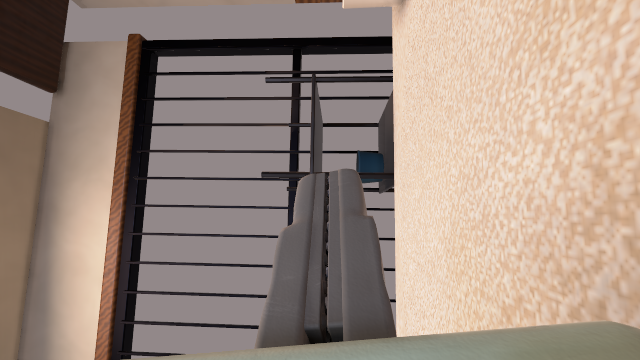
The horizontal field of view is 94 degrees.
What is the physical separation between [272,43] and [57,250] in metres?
2.057

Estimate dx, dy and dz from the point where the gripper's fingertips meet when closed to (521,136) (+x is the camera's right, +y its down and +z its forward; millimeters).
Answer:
(113, -15, 40)

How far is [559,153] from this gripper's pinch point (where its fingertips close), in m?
0.111

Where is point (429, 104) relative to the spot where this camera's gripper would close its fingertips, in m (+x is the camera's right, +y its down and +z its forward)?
(0.124, -0.079, 0.215)

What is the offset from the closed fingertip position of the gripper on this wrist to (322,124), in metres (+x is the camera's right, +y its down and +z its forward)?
(0.009, -0.310, 1.579)

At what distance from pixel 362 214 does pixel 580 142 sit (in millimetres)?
116

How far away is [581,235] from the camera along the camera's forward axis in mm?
131

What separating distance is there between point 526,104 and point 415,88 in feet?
0.848

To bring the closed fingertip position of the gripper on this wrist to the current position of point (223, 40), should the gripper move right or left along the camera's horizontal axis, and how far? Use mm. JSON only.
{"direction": "left", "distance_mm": 698}

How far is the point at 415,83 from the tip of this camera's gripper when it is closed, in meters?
0.332

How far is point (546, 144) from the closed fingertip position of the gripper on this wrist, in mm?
113

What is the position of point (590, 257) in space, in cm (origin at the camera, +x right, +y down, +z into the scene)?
(11.5, 3.3, 12.6)

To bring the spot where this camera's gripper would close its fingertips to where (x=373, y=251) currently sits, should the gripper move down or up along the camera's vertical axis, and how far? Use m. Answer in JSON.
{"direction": "down", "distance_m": 0.028}

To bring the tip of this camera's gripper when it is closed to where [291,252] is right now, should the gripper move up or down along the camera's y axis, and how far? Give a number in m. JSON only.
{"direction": "down", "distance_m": 0.029}

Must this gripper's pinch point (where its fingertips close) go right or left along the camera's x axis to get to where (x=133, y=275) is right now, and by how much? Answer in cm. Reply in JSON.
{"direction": "left", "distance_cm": 126.6}

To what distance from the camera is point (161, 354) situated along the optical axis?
6.062 ft

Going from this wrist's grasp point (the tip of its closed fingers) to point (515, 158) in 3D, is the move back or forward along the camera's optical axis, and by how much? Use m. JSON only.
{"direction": "forward", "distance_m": 0.045}

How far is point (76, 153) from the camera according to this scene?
2111 mm

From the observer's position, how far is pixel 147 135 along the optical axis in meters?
2.142

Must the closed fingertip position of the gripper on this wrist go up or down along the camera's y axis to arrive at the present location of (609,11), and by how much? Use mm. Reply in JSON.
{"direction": "up", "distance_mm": 57}
